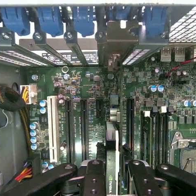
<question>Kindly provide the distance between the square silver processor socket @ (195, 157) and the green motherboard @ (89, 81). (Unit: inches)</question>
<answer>Roughly 7.2 inches.</answer>
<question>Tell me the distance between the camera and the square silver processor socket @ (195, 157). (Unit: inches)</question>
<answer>Roughly 8.6 inches.</answer>
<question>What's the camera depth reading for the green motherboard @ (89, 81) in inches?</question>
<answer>Roughly 8.5 inches.</answer>
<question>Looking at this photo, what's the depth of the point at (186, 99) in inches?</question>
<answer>Roughly 8.4 inches.</answer>
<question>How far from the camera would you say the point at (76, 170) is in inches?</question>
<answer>Roughly 3.8 inches.</answer>
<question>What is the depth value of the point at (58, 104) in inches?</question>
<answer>Roughly 8.5 inches.</answer>
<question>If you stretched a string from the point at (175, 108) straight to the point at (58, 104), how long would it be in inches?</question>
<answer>Roughly 6.3 inches.</answer>
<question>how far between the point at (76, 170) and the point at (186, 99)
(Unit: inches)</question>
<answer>Roughly 7.2 inches.</answer>
